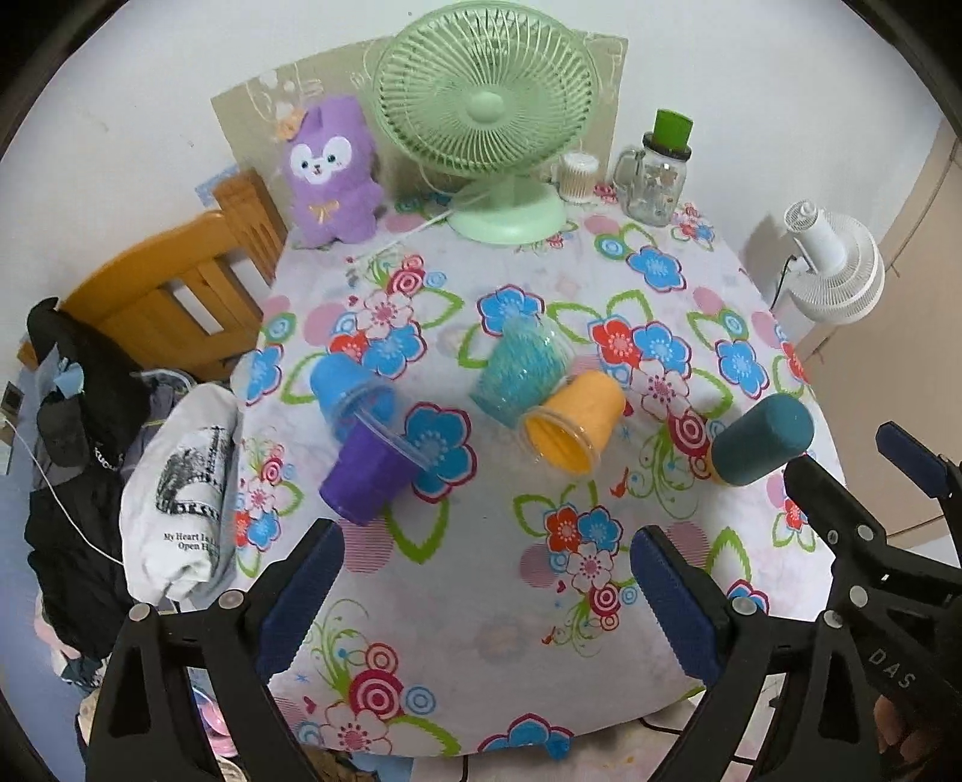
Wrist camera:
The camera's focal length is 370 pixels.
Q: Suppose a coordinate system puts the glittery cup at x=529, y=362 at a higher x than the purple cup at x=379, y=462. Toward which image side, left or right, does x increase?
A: right
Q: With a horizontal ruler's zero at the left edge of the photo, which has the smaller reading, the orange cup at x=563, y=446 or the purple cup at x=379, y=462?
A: the purple cup
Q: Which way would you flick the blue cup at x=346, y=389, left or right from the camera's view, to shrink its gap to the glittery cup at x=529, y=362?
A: right
